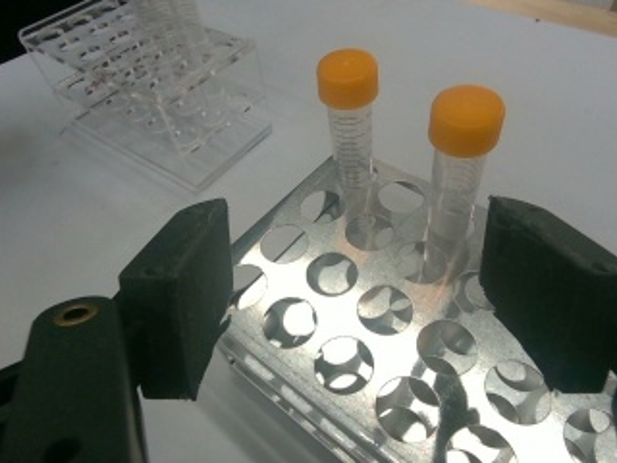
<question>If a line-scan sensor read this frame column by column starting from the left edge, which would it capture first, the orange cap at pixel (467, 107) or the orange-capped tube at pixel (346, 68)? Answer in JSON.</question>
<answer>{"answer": "the orange-capped tube"}</answer>
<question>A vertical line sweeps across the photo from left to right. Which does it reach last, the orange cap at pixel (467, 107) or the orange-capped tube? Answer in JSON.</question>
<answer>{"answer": "the orange cap"}</answer>
